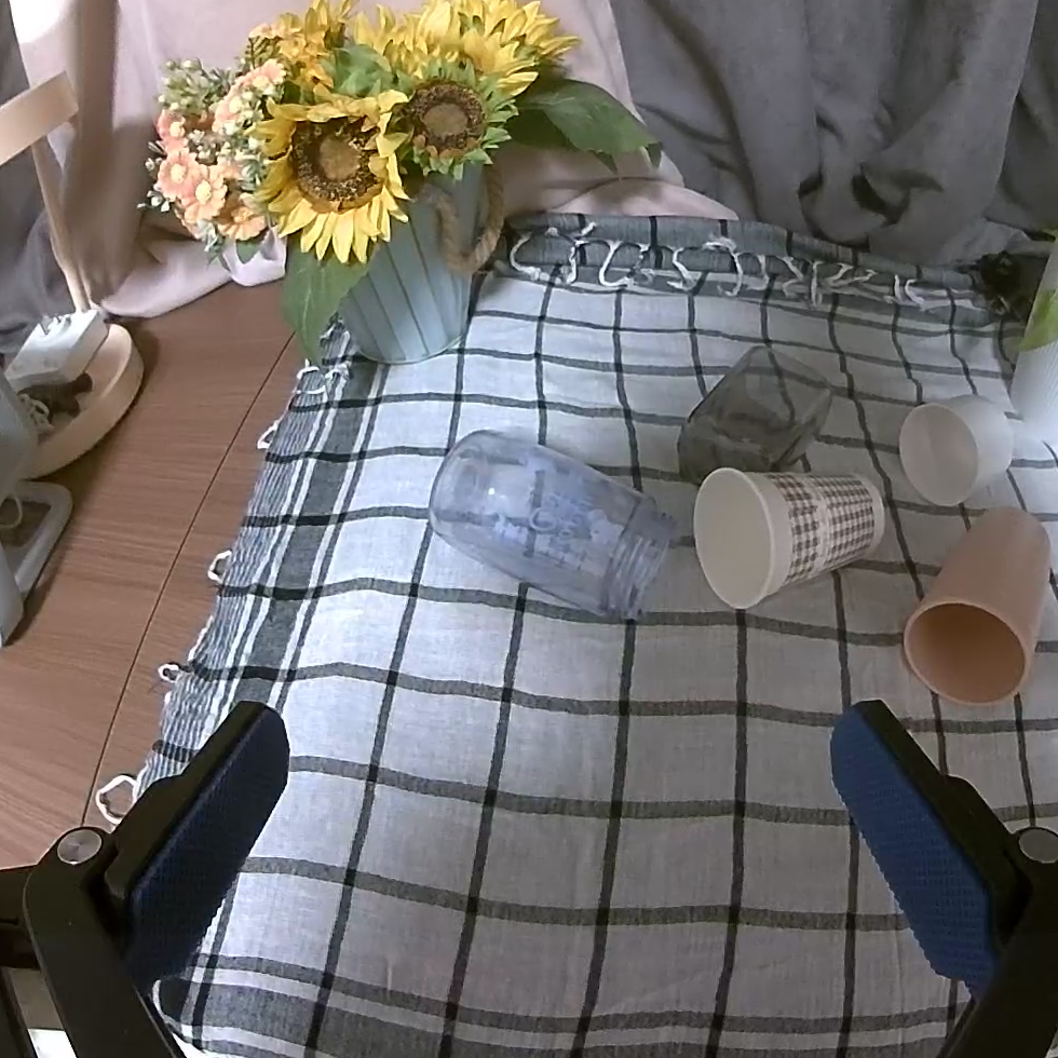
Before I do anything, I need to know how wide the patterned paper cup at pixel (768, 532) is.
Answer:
Roughly 5.8 centimetres.
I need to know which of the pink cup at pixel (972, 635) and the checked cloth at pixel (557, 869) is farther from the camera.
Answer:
The pink cup.
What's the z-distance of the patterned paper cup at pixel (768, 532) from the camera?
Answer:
Roughly 31.1 centimetres.
